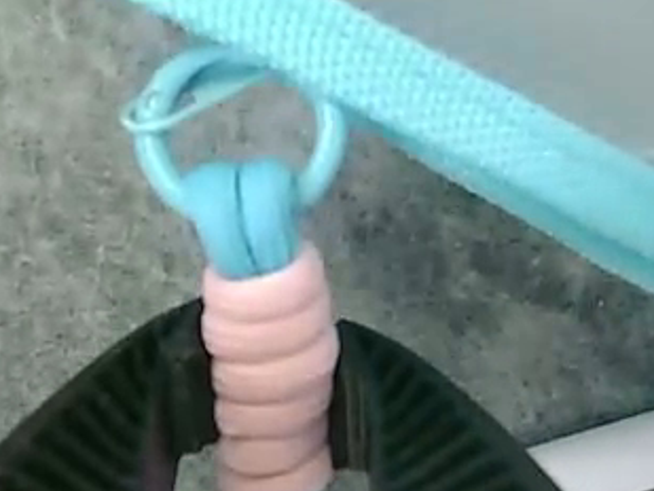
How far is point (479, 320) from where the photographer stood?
16.6 centimetres

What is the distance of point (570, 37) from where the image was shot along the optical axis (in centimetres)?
14.9

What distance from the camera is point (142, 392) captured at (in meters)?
0.109

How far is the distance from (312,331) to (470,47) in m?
0.058

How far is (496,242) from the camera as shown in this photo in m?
0.162

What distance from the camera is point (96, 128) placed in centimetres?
15.5

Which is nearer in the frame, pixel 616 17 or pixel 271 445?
pixel 271 445

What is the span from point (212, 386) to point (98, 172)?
57 millimetres

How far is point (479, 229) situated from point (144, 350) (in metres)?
0.068

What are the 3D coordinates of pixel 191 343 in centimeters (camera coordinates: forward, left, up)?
(11.5, 1.6, -1.2)

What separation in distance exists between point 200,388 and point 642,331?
0.289 ft

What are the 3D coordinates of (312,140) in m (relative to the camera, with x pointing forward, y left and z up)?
(0.157, 0.002, 0.017)

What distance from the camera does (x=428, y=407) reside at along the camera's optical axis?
11.1 centimetres

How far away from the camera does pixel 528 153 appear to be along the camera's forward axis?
10.6 centimetres

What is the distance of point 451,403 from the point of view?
0.111 metres

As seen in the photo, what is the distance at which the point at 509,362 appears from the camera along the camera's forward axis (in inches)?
6.64

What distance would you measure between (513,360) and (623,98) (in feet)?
0.161

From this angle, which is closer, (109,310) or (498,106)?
(498,106)

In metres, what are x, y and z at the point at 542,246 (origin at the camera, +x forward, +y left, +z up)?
(0.163, -0.037, 0.000)

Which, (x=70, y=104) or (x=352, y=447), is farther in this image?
(x=70, y=104)

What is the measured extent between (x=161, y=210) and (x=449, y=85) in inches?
2.76
